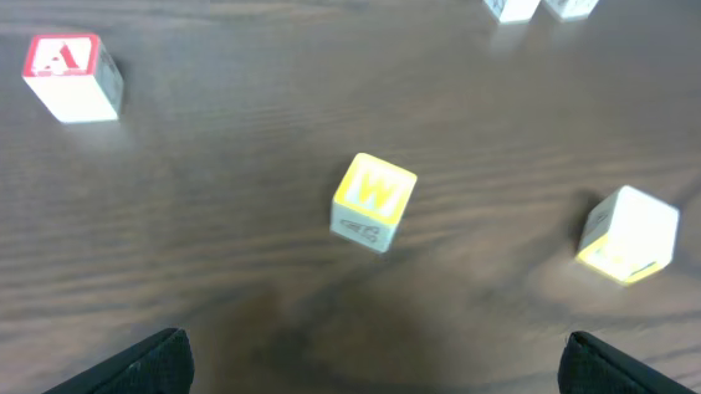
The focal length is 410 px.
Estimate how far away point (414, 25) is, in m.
0.28
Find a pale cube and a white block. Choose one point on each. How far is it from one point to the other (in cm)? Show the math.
Pale cube: pixel (569, 3), depth ≈ 29.7 cm
White block: pixel (627, 244), depth ≈ 18.5 cm
Difference across the image ≈ 17.2 cm
Depth difference = 29.7 − 18.5 = 11.2 cm
Distance = √(difference across the image² + depth difference²) = √(17.2² + 11.2²) = 20.5 cm
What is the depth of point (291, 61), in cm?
25.3
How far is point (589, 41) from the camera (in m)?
0.30
